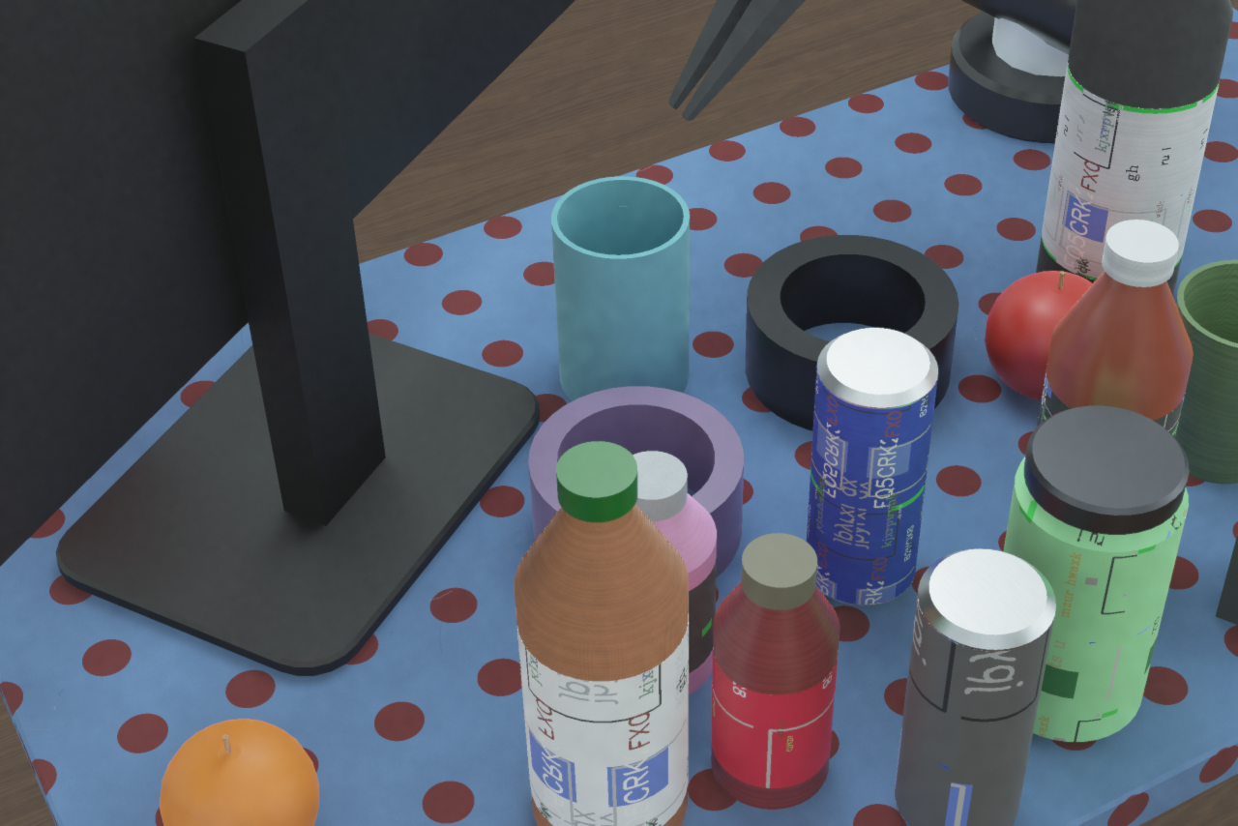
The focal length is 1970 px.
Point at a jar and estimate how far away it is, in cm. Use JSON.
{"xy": [1099, 558], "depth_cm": 79.2}
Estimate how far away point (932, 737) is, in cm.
79.3
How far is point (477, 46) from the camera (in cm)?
102.3
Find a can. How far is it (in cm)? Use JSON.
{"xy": [972, 689], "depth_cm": 76.3}
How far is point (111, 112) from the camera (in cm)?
77.0
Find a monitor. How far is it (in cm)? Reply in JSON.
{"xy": [203, 237], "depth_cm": 85.1}
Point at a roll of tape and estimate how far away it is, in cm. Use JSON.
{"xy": [840, 296], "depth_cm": 108.4}
